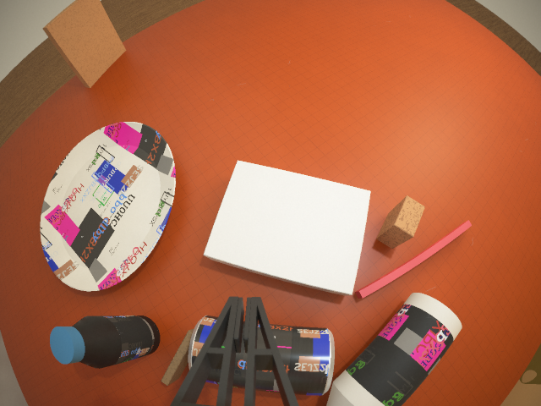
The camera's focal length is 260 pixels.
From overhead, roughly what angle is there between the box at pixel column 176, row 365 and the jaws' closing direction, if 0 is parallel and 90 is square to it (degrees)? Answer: 61 deg
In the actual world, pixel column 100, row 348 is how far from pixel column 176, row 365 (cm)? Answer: 8.2 cm
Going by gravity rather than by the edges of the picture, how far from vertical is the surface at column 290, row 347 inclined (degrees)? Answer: 58 deg
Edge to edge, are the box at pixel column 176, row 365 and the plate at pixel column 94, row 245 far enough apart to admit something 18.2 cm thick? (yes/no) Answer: no
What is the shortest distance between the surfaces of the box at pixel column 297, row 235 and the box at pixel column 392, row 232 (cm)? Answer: 2.2 cm
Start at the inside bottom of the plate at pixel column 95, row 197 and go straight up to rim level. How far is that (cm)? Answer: 1.9 cm
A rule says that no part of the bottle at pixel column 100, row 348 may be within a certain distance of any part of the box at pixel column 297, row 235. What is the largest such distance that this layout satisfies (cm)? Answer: 10.3 cm
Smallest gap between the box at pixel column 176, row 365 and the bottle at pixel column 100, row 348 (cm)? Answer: 3.1 cm
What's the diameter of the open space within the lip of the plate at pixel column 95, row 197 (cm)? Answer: 24.3 cm
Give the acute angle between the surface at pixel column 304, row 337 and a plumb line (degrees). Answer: 36 deg
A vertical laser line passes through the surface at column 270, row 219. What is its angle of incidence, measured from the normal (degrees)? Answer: 0 deg
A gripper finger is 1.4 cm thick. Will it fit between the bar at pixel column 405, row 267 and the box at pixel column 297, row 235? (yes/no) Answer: no
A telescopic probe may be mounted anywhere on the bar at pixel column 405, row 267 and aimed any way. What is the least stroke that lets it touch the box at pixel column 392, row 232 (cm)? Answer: 2.2 cm
